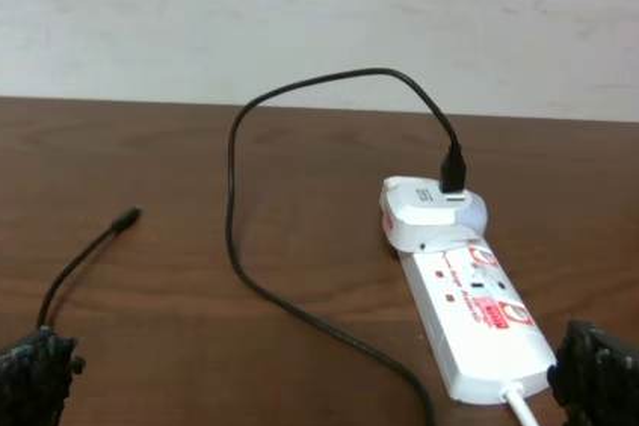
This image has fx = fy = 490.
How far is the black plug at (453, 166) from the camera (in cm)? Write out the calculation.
Physical size ~ 3.5 cm
Edge pixels: (451, 191), (456, 142)
Size in the image = sqrt((456 - 451)**2 + (191 - 142)**2) = 49 px
Depth = focal length * physical size / size in the image = 490 * 3.5 / 49 = 35.0 cm
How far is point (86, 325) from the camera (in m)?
0.304
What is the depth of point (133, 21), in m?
0.546
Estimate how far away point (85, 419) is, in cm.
25.2
